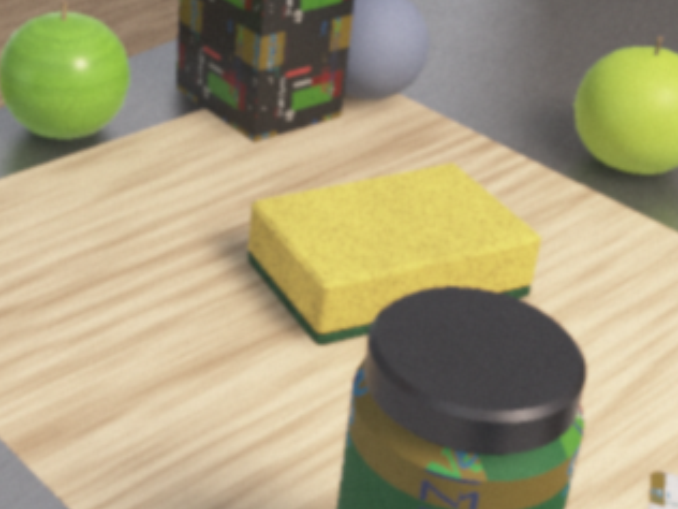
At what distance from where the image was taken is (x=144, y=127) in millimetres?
715

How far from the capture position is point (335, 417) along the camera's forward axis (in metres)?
0.528

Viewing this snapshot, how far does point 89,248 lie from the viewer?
60.9cm

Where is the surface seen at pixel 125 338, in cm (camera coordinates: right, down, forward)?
(-9.2, 3.6, 55.5)

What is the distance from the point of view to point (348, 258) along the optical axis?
0.564 metres

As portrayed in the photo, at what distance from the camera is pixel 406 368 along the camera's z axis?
358 mm

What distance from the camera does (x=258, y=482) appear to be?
492mm

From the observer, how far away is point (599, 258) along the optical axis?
64.8 centimetres

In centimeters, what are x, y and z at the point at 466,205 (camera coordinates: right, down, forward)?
(5.9, -2.3, 61.2)

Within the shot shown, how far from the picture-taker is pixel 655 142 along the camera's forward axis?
0.688 metres

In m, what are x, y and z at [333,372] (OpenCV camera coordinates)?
(-0.003, 0.049, 0.551)

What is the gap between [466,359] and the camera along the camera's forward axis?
1.193 ft
